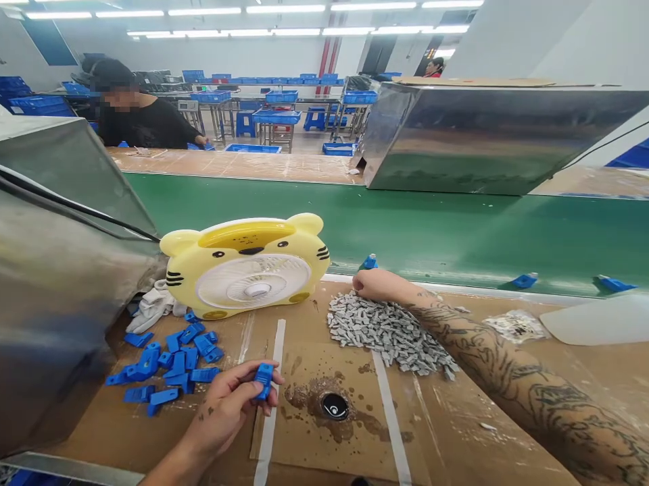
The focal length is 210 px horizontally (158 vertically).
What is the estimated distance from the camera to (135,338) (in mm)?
305

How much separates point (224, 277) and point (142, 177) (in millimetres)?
1061

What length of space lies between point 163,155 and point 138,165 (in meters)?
0.187

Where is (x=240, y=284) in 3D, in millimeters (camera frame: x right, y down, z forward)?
(-123, 83, 294)

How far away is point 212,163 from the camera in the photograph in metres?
0.955

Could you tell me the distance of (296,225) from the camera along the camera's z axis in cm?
27.0

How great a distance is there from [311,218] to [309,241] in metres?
0.040

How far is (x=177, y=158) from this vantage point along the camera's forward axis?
0.965 m

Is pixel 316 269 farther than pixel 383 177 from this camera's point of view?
No

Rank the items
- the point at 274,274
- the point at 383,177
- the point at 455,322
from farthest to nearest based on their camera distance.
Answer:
the point at 383,177 > the point at 455,322 > the point at 274,274

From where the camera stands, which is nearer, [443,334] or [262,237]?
[262,237]

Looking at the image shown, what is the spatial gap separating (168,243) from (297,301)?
0.305 metres

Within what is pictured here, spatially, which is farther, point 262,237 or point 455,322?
point 455,322

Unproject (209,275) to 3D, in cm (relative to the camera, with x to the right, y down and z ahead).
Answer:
(-15.5, 6.0, 26.1)

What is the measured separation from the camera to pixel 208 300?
301mm

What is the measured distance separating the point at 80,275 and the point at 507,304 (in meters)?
0.804

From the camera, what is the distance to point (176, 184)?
0.897 meters

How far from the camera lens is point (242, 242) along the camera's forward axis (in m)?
0.231

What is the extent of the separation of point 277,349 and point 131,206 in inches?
16.27

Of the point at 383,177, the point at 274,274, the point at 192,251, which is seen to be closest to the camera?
the point at 192,251

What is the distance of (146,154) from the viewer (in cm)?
92.2

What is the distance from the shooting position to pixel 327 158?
1.175 m

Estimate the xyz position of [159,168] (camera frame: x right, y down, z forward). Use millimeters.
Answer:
(-785, -485, 843)
